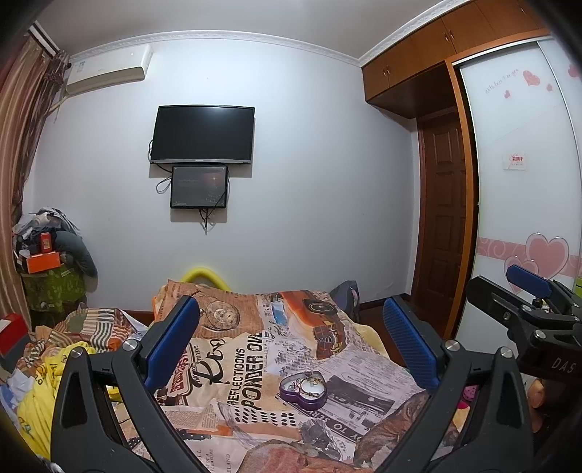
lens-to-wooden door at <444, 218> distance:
1722 millimetres.
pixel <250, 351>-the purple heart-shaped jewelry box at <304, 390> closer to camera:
The purple heart-shaped jewelry box at <304, 390>.
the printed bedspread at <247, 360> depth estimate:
486 millimetres.
